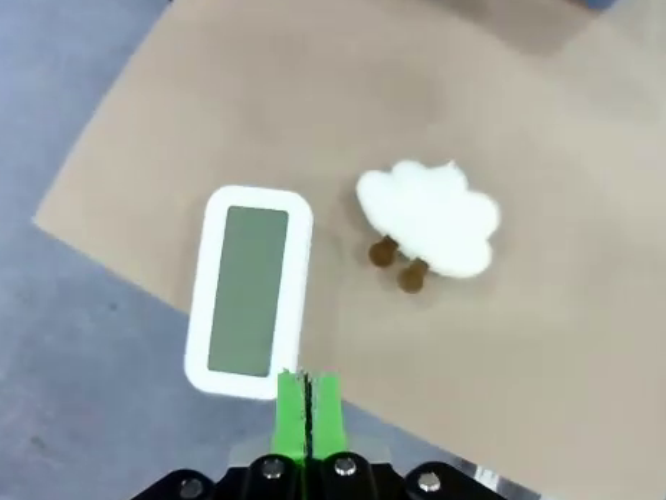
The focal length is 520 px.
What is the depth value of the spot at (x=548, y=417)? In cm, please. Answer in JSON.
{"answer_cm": 37.3}
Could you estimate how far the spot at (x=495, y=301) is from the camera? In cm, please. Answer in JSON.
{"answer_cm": 38.7}
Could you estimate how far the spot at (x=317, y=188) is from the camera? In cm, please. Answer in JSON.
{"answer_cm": 38.6}
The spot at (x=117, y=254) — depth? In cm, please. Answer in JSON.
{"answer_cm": 36.7}
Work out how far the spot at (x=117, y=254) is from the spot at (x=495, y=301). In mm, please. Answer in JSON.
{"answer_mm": 289}
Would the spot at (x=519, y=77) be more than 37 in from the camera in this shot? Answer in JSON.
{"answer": false}
